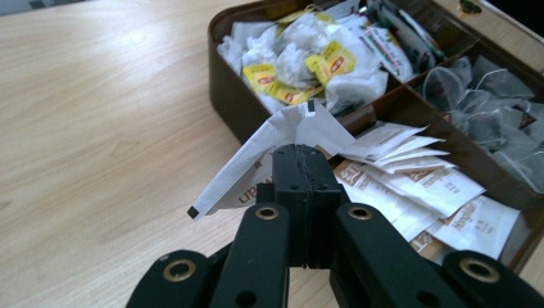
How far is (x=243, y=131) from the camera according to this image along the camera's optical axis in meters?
0.214

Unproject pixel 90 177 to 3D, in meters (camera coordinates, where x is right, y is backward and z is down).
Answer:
(-0.126, -0.193, 0.017)

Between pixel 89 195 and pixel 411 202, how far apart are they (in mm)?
218

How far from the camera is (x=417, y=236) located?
0.177 meters

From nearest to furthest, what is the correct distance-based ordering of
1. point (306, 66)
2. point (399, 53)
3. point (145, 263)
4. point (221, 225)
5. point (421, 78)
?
1. point (145, 263)
2. point (221, 225)
3. point (306, 66)
4. point (421, 78)
5. point (399, 53)

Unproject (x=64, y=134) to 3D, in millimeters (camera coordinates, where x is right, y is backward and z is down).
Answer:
(-155, -207, -15)

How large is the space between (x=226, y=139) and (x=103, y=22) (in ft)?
0.616

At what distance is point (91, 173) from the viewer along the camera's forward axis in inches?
7.65

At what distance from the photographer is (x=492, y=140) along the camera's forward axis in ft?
0.721

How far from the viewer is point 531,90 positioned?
0.254 metres

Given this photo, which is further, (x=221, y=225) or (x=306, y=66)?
(x=306, y=66)

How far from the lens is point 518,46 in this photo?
0.405 metres

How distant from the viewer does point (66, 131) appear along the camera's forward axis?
0.208 metres

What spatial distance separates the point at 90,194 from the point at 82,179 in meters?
0.014

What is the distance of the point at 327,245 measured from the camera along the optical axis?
0.273ft

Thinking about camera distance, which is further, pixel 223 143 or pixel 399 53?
pixel 399 53

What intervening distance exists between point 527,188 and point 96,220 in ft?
0.956
